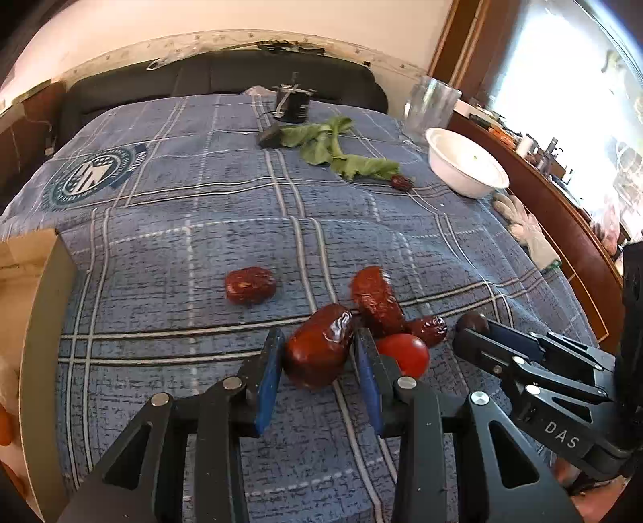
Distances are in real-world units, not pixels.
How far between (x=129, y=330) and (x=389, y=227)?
0.202 metres

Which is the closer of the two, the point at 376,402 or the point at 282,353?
the point at 376,402

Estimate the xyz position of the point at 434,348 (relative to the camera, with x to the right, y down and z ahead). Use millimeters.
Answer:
(73, 50, 143)

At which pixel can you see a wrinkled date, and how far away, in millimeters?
(376, 300), 132 millimeters

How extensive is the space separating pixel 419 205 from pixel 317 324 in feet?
0.647

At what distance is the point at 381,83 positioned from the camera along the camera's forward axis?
1.109m

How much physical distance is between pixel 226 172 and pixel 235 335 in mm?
165

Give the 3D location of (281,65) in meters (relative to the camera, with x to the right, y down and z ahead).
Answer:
(-0.181, -0.951, 0.840)

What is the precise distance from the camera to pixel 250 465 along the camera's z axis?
8.2 cm

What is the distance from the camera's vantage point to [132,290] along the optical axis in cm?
12.0

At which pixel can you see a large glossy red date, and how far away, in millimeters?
[320, 350], 101 millimeters

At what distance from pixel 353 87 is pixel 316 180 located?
3.612 feet

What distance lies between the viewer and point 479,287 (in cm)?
17.9

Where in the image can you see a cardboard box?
(44, 322)

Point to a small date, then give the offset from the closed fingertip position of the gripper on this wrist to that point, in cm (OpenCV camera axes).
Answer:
[428,326], offset (6.4, -0.2, 0.4)

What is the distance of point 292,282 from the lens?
15.1cm

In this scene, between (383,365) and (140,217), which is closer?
(383,365)

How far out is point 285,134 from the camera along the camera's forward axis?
269 millimetres

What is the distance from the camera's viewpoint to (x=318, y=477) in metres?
0.084

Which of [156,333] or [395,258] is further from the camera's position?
[395,258]

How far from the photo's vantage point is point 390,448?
98 millimetres

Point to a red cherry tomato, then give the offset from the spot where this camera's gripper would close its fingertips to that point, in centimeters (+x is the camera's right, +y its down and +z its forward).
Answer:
(404, 354), offset (4.1, 0.6, -2.0)
